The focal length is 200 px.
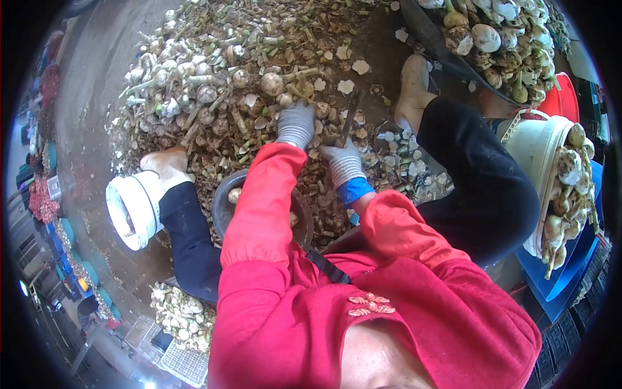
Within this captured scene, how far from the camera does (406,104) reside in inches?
17.10

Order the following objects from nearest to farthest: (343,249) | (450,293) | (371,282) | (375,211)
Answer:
(450,293) → (371,282) → (375,211) → (343,249)

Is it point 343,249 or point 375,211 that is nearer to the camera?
point 375,211

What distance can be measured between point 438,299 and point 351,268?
0.632 ft

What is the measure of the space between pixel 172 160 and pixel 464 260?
0.806 m

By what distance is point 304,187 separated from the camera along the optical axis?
60.4 centimetres

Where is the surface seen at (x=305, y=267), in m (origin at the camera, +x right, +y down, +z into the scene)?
(-0.013, 0.141, 0.361)

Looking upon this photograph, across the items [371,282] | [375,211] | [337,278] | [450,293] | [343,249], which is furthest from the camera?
[343,249]

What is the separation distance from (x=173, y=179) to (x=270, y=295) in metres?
0.562

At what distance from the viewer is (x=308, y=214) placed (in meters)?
0.558

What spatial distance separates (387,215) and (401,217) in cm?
2.4

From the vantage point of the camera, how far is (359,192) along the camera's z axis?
1.176 feet

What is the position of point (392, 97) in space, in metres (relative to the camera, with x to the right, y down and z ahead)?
(0.235, -0.280, 0.507)

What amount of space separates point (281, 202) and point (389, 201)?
0.605ft

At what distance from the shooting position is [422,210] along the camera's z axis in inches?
13.60

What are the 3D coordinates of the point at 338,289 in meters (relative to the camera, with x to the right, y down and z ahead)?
(0.035, 0.130, 0.245)

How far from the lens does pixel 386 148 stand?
1.842 ft

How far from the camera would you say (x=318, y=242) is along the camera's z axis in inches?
26.80

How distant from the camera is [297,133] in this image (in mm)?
416

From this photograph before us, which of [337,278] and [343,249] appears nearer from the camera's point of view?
[337,278]

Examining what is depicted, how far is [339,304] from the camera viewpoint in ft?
0.698

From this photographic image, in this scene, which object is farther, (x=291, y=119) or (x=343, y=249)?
(x=343, y=249)

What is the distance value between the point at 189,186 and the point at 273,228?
1.490 feet
